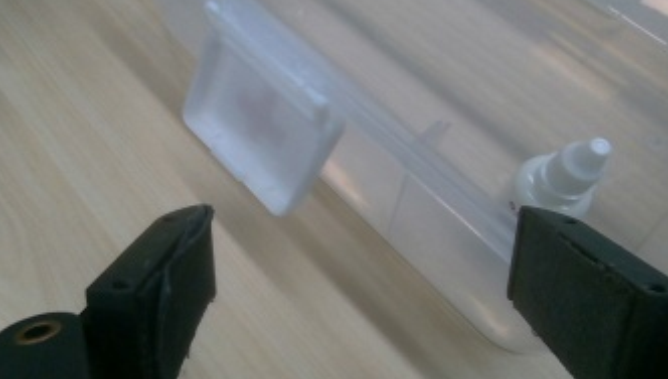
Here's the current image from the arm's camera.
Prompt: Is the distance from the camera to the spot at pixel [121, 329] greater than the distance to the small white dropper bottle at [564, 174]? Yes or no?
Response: No.

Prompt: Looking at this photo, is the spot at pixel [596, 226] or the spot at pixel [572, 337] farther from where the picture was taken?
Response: spot at pixel [596, 226]

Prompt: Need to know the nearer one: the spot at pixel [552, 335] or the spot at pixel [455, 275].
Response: spot at pixel [552, 335]

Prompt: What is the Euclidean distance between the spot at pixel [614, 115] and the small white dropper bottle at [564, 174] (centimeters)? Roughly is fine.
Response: 13

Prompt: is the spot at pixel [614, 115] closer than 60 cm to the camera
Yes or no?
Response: Yes.

